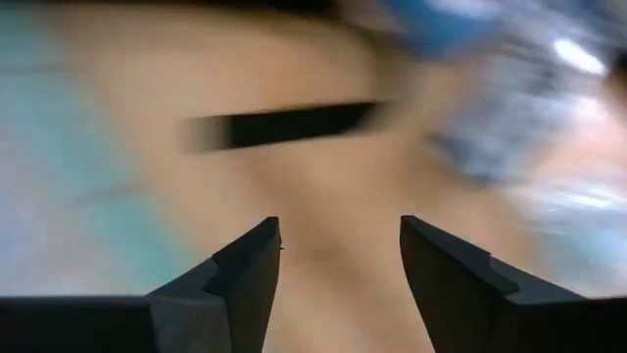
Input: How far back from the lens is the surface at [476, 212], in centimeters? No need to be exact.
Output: 23 cm.
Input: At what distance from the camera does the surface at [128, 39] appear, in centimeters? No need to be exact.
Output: 23 cm.
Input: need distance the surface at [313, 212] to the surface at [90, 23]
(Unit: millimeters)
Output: 218 mm.
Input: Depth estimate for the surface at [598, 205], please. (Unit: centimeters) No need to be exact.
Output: 24 cm.
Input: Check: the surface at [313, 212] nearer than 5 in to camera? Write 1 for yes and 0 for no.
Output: 0
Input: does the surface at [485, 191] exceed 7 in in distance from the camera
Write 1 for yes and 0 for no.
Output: 1
